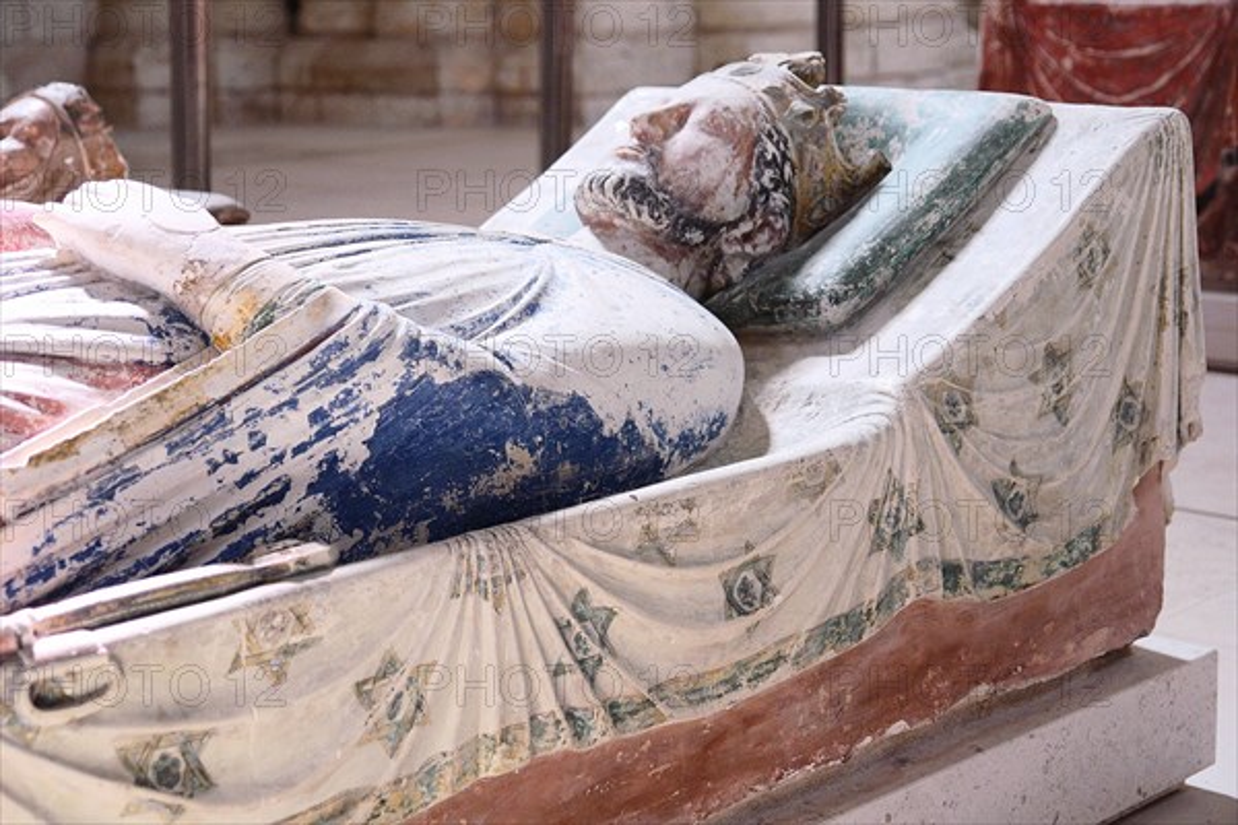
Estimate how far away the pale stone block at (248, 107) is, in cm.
1075.8
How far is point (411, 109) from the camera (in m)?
10.469
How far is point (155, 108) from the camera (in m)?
10.301
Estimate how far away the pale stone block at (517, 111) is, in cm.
1031.2
